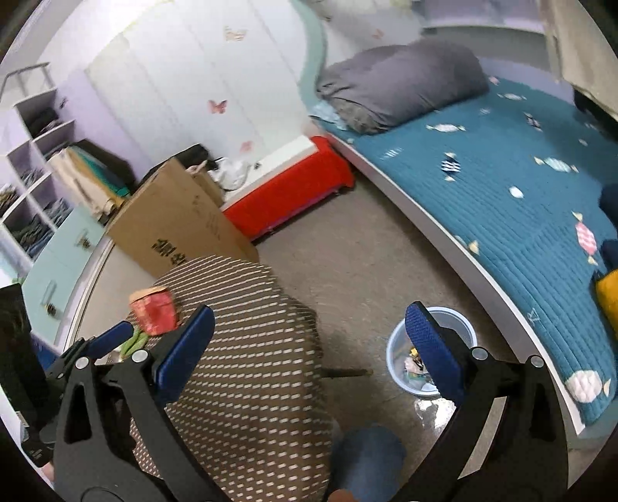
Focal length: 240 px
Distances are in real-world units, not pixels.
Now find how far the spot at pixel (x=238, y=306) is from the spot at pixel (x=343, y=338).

73.7 cm

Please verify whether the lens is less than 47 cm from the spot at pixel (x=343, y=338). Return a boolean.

false

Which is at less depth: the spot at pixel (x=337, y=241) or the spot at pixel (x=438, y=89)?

the spot at pixel (x=438, y=89)

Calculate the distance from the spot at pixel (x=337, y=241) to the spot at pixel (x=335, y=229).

8.9 cm

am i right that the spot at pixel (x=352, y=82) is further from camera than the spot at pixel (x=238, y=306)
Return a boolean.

true

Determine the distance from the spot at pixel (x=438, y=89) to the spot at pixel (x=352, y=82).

41.9 cm

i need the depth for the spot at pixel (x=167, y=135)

128.4 cm

